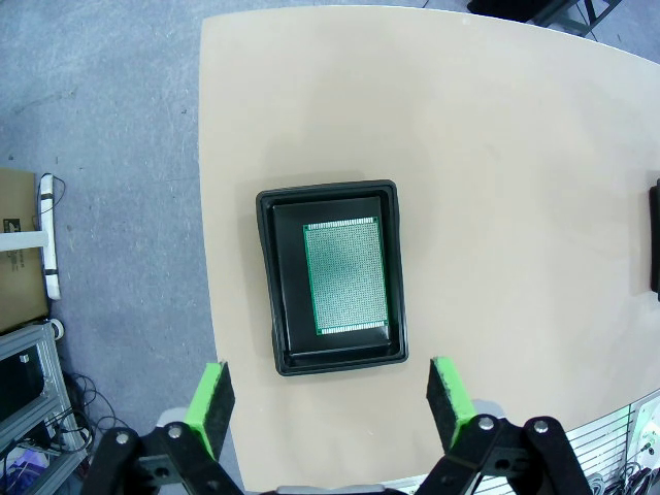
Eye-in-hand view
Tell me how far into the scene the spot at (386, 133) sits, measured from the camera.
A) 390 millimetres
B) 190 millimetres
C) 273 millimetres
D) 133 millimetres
A
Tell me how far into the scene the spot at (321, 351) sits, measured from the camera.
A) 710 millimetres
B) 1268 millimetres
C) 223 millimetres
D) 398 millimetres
D
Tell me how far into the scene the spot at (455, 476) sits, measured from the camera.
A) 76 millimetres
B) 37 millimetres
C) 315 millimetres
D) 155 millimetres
A
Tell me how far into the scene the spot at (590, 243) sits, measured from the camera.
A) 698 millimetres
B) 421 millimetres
B
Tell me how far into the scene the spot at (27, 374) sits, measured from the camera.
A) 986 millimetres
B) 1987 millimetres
A
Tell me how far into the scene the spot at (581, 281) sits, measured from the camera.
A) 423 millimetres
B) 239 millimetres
A
